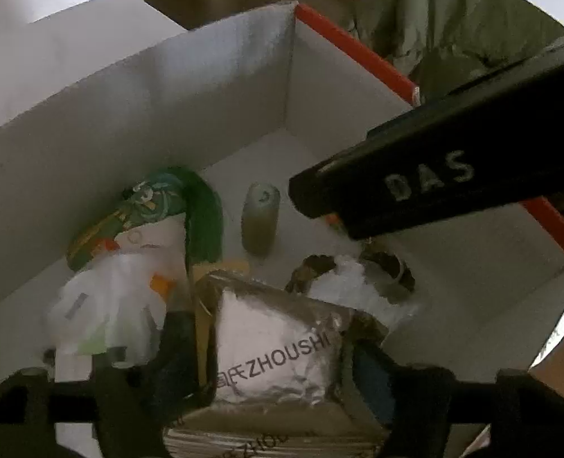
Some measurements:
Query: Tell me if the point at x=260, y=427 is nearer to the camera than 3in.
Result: no
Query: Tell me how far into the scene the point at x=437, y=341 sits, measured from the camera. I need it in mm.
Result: 235mm
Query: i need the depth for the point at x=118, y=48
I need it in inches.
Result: 13.9in
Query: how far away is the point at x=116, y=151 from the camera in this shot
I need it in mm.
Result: 220mm
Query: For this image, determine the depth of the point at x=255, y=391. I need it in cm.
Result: 11.9cm
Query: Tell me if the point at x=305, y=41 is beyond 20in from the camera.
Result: no
